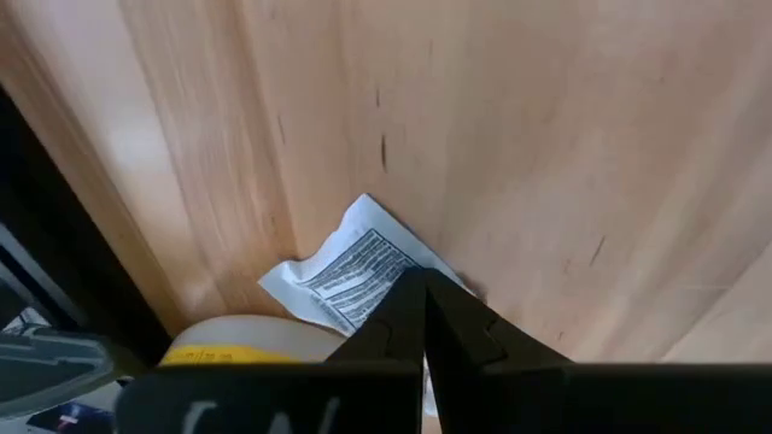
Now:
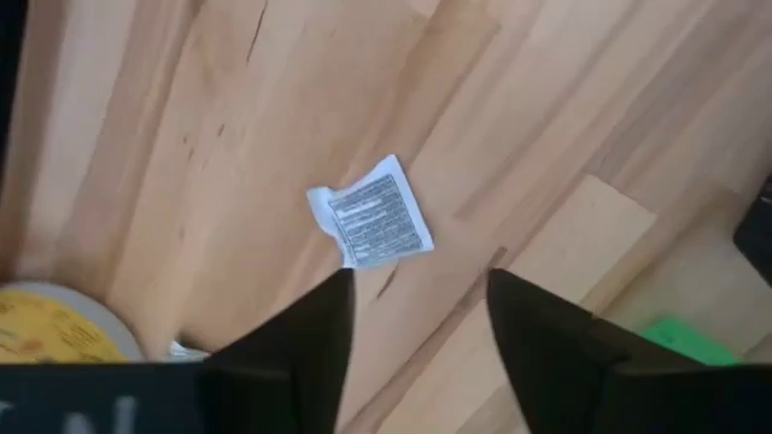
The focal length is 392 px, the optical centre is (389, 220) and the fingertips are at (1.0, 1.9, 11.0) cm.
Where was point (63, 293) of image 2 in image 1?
[250, 322]
